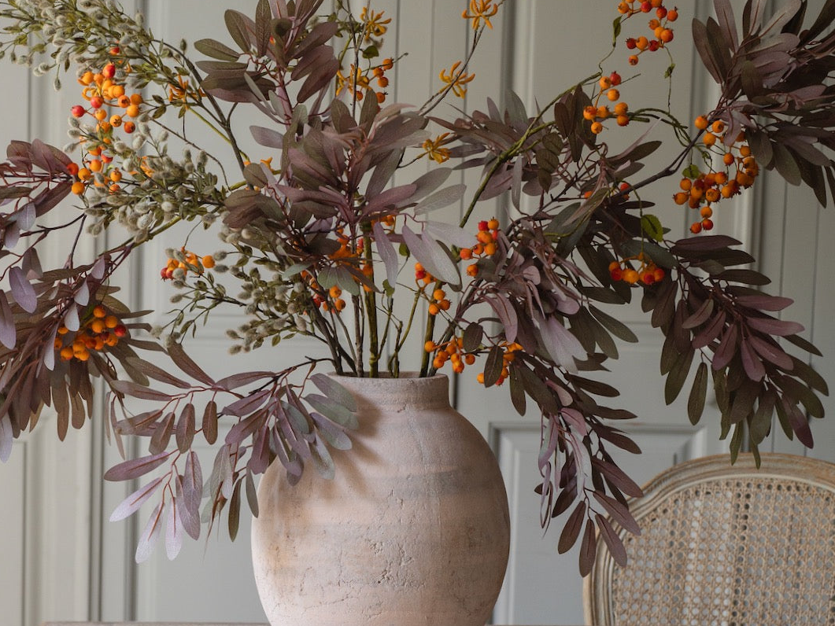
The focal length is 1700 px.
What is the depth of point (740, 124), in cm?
161.5
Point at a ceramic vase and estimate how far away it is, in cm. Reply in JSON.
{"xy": [385, 548], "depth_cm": 167.0}
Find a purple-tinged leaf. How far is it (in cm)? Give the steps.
Location: (190, 498)
Opposite edges: (190, 535), (191, 452)
Span in the image = sqrt((191 - 190)^2 + (535 - 452)^2) = 83 px
Real span: about 8.1 cm
Depth = focal length * real span / span in the image = 1700 * 8.1 / 83 = 165.9 cm
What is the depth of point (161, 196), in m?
1.627
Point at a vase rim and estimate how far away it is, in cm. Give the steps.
Location: (399, 389)
Opposite edges: (331, 378), (449, 391)
Span in the image = sqrt((449 - 331)^2 + (391 - 378)^2) = 119 px
Real span: about 12.0 cm
Depth = focal length * real span / span in the image = 1700 * 12.0 / 119 = 171.4 cm
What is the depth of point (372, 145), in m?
1.563
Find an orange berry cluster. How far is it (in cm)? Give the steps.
Location: (717, 179)
Opposite edges: (692, 232), (740, 132)
Span in the image = sqrt((740 - 692)^2 + (232 - 132)^2) = 111 px
Real span: about 10.7 cm
Depth = focal length * real span / span in the image = 1700 * 10.7 / 111 = 163.9 cm
